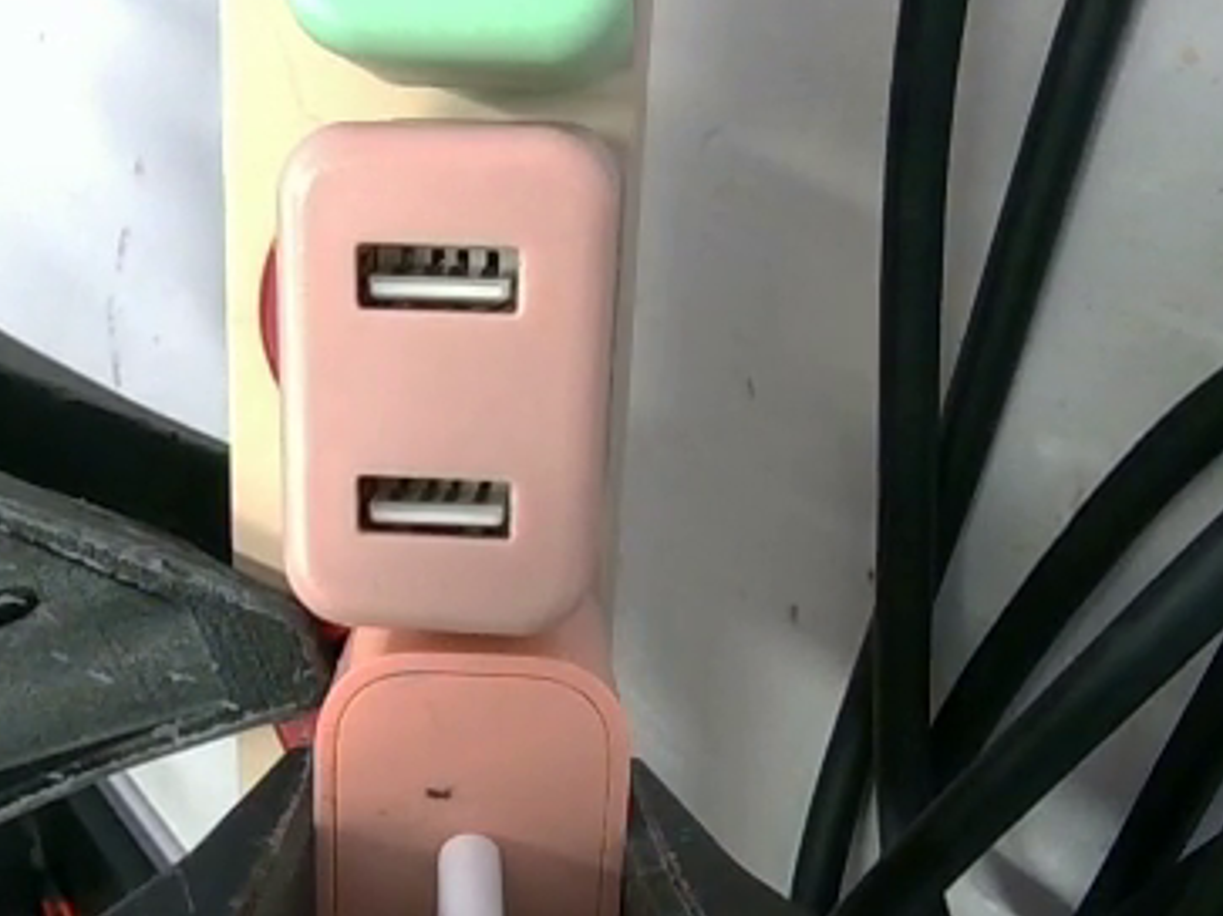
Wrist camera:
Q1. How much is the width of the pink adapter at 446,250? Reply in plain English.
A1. The width across the pink adapter at 446,250 works out to 0.03 m.

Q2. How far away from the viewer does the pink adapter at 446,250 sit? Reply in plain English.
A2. The depth of the pink adapter at 446,250 is 0.11 m.

